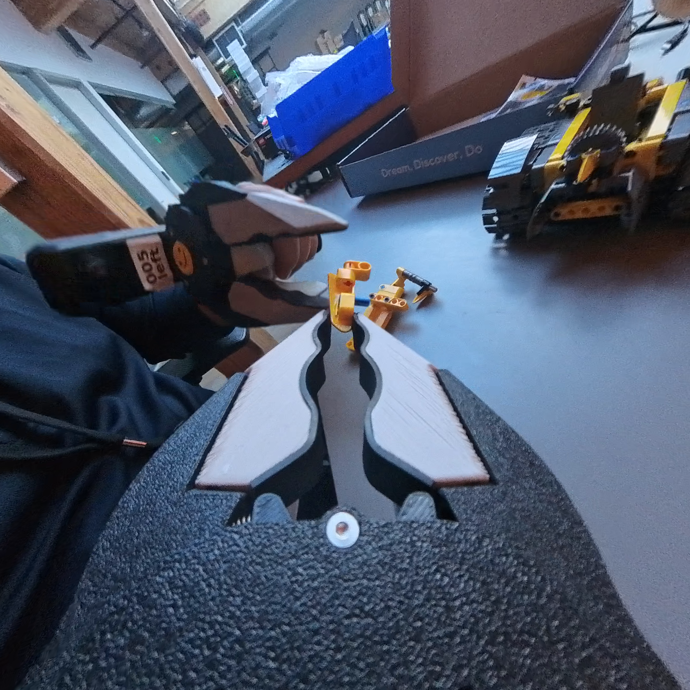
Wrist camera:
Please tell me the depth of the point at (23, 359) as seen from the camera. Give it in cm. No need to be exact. 22 cm
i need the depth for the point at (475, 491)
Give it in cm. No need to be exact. 6 cm
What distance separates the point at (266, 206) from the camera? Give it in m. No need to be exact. 0.16 m
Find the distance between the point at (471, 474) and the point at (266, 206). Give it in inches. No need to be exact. 6 in
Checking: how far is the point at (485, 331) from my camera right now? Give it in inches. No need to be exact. 8 in
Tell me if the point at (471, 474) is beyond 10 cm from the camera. No
